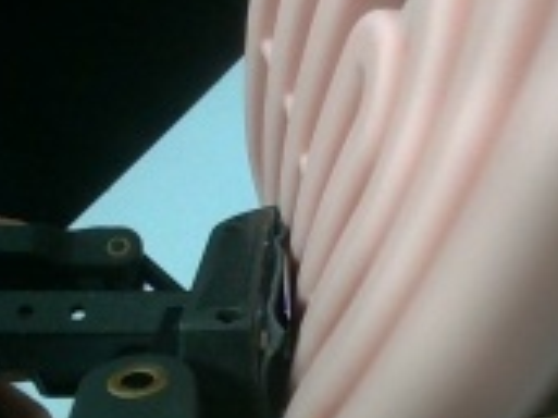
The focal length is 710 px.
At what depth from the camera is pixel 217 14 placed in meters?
1.272

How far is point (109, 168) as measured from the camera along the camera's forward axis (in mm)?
1227

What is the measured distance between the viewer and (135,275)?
154 millimetres

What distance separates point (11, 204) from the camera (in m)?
1.144

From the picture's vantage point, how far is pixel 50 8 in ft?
3.592

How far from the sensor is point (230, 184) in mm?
464

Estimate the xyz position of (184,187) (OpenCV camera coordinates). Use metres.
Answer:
(-0.064, -0.014, 0.491)

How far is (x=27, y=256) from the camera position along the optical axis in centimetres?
14.8

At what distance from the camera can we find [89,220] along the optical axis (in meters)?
0.525

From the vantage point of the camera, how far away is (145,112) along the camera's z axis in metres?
1.240

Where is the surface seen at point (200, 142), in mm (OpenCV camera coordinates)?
(-56, -48, 521)

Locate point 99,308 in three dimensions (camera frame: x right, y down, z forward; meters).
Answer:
(-0.036, 0.020, 0.144)
